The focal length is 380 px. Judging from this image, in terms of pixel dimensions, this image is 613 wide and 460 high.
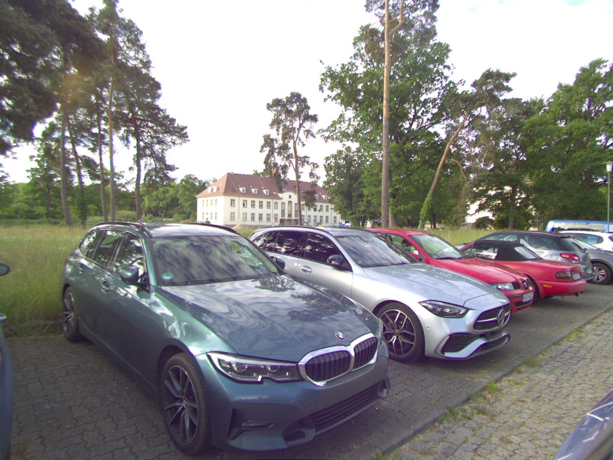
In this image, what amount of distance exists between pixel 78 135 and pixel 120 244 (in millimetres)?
49909

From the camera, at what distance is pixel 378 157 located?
4886 centimetres

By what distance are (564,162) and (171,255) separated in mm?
70940

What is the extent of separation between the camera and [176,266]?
5209mm

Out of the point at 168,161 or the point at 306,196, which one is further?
the point at 306,196

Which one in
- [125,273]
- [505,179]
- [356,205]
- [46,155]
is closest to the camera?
[125,273]

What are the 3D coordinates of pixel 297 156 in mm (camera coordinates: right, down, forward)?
(-1476, -11014, 59224)

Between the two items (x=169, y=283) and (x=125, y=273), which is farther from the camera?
(x=169, y=283)

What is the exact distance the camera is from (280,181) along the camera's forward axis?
60.0 metres

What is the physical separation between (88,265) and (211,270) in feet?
4.53

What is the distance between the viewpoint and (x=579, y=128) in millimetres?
56172

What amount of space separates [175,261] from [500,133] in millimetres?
57840

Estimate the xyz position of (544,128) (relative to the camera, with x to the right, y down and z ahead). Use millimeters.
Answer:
(31227, -12855, 50885)

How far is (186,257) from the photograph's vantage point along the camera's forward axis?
4708 mm

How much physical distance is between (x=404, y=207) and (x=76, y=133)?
39.0m

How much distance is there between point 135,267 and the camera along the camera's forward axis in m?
3.25

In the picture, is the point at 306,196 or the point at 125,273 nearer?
the point at 125,273

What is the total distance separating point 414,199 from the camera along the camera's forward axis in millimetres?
50041

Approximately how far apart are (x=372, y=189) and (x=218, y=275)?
156 feet

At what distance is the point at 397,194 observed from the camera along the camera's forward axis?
1967 inches

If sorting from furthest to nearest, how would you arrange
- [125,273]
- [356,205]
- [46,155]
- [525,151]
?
[356,205], [525,151], [46,155], [125,273]

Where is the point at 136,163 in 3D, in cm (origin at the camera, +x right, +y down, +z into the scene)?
(-1998, -750, 4400)

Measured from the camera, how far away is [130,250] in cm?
388
